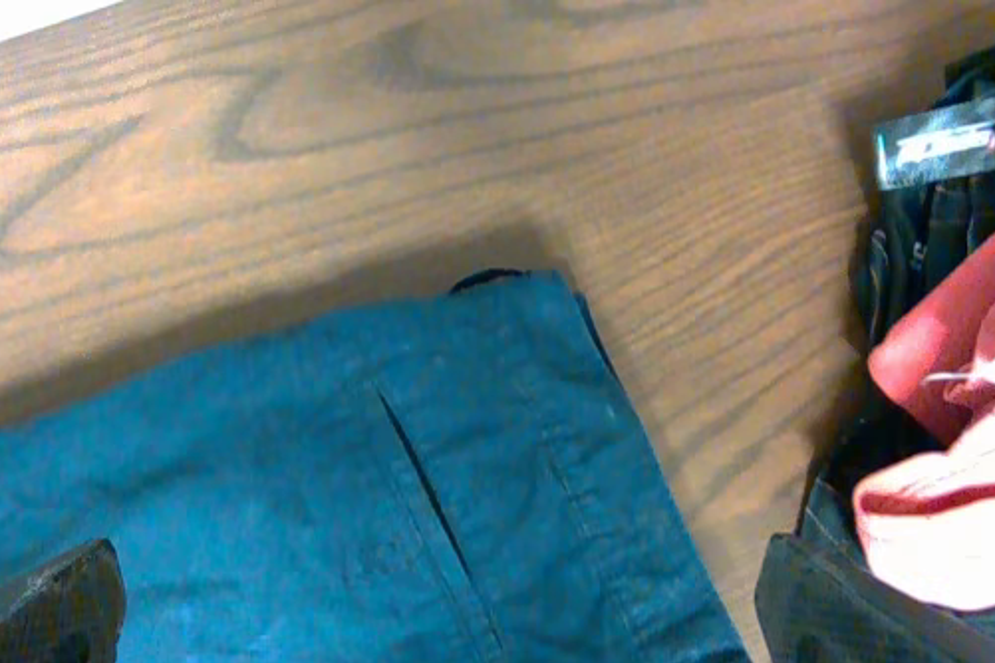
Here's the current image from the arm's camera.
Query: Given the red garment at (928, 344), is the navy cloth at (368, 485) left or right of it in the image?
A) right
B) left
Result: B)
Query: Vertically in the frame, which direction is the red garment at (928, 344) from the navy cloth at (368, 485): down or up?
A) up
B) down
Result: A)
